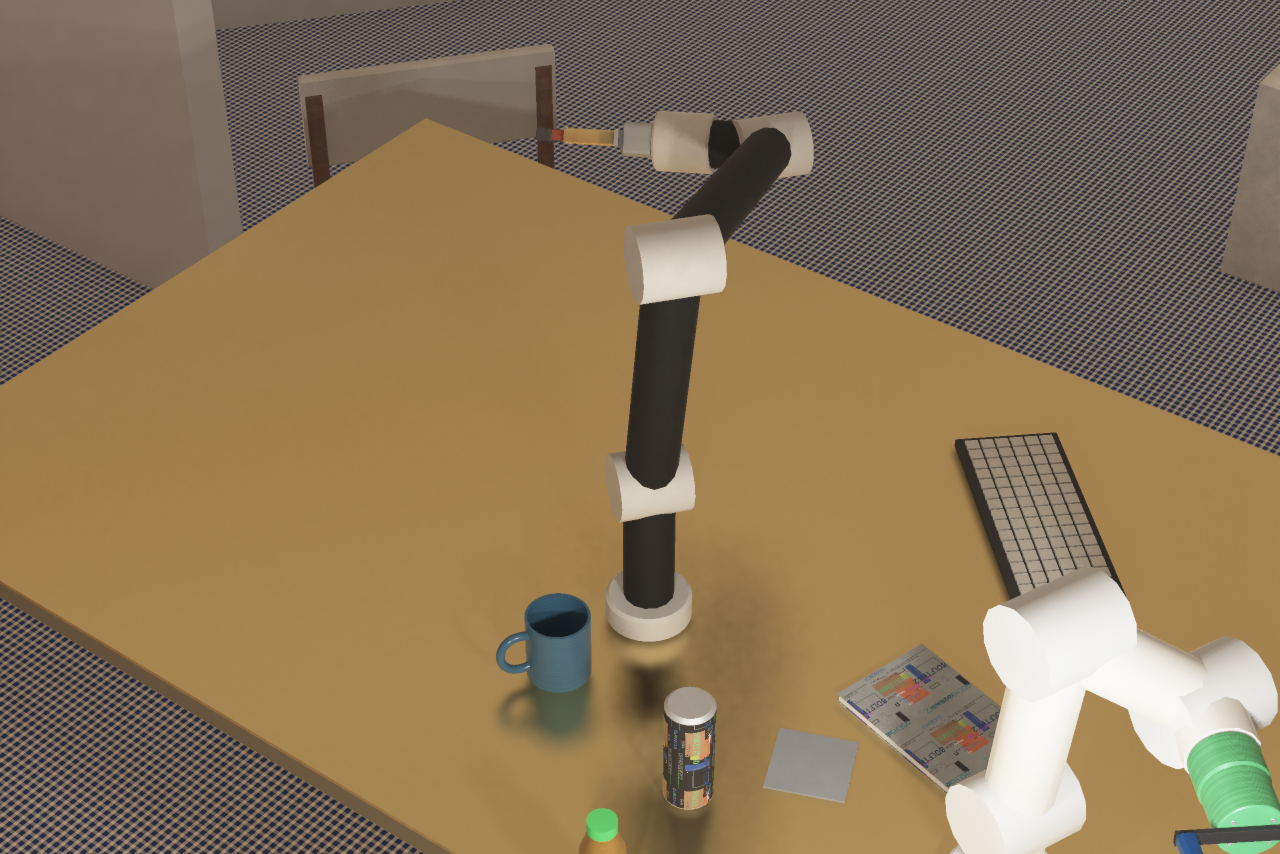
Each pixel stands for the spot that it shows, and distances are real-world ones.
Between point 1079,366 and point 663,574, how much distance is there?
2072 millimetres

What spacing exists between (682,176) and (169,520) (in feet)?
7.94

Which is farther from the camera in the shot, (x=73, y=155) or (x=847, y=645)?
(x=73, y=155)

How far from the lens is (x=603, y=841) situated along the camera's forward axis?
6.617 ft

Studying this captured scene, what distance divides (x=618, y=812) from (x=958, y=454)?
716mm

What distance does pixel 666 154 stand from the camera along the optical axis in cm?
253.6

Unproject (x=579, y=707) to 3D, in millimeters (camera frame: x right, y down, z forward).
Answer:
(-66, 306, 2326)

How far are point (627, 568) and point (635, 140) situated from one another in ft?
1.73

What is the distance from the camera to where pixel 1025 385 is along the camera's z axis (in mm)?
2780

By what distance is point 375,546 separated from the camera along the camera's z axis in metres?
2.53

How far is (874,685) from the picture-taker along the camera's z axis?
2338mm

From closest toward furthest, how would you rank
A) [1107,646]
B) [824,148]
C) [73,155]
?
[1107,646] → [73,155] → [824,148]

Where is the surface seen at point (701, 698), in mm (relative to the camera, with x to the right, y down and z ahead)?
(62, 274, 2152)

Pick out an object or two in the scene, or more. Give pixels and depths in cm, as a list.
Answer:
- keyboard [1032, 509]: 256.1 cm
- can [689, 747]: 214.9 cm

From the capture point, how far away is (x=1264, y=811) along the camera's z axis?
1803 mm

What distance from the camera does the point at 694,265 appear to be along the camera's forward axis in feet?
6.59

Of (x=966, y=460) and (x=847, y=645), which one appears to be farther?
(x=966, y=460)

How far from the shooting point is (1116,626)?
1844 millimetres
